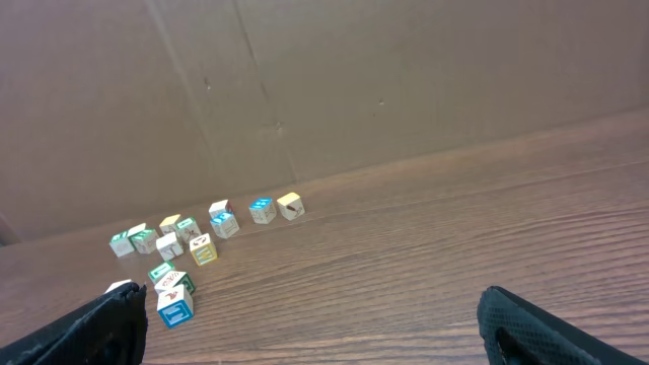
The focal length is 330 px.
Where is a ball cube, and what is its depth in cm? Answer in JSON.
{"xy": [262, 208], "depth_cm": 52.7}
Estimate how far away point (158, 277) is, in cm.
42.8
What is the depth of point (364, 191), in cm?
54.5
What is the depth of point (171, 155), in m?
0.670
